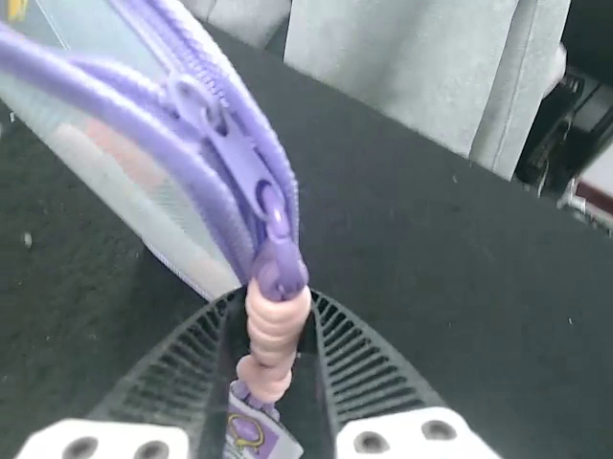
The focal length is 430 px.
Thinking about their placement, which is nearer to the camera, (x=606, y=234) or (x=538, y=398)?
(x=538, y=398)

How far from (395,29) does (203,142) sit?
18.45 inches

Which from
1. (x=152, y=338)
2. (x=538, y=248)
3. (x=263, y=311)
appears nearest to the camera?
(x=263, y=311)

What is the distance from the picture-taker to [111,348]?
0.240 meters

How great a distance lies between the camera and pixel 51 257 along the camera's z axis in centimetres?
26.9

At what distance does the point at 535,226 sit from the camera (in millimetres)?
346

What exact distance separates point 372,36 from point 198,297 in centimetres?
39.6

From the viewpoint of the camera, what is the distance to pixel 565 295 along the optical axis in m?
0.308

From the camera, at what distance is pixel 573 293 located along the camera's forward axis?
1.017ft

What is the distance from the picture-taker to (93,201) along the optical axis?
0.985 feet

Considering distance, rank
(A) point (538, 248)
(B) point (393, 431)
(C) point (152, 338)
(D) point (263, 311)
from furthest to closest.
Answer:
(A) point (538, 248) → (C) point (152, 338) → (D) point (263, 311) → (B) point (393, 431)

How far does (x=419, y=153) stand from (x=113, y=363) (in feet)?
0.943

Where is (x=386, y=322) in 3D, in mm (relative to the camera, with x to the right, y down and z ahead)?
(54, 62, 274)

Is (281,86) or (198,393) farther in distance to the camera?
(281,86)

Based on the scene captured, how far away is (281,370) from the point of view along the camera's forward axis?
0.128 metres

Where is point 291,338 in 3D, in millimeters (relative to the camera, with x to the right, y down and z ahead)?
(-2, 31, 118)

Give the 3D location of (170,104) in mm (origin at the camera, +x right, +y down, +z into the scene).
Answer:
(-30, -28, 100)

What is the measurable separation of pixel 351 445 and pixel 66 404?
0.199 m

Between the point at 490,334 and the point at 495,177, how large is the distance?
0.510 ft

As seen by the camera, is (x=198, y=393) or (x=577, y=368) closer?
(x=198, y=393)

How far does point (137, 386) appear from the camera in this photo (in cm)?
8.5

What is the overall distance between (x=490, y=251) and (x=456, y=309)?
0.064 m

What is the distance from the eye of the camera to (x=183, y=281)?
0.272 meters
